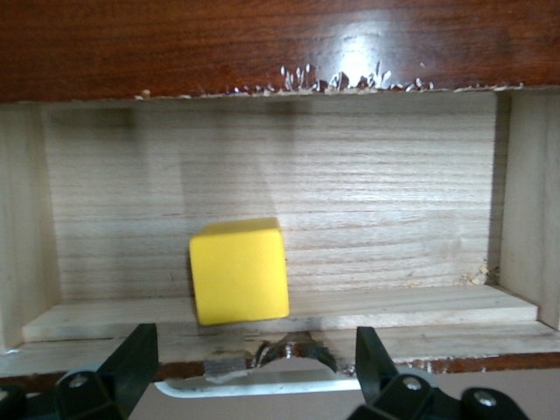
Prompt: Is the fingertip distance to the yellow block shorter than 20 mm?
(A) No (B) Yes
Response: (A)

